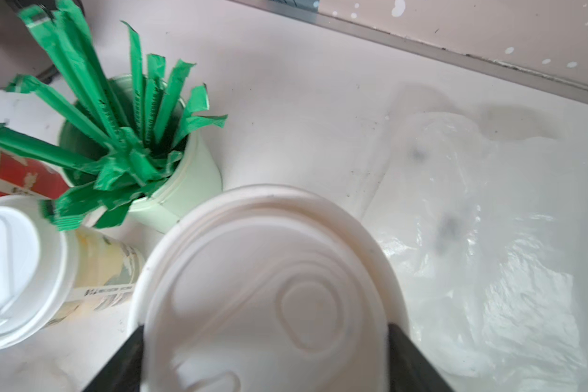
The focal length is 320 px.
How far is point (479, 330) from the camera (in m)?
0.32
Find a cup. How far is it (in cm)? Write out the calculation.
Pixel: (13, 276)
Edges: (0, 197), (48, 325)
Apparent size = √((48 − 0)² + (325 − 197)²) = 137 px
Real size ≈ 8.4 cm
Distance = focal length × real size / apparent size = 320 × 8.4 / 137 = 19.6 cm
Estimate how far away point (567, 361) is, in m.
0.29
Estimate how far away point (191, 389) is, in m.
0.09
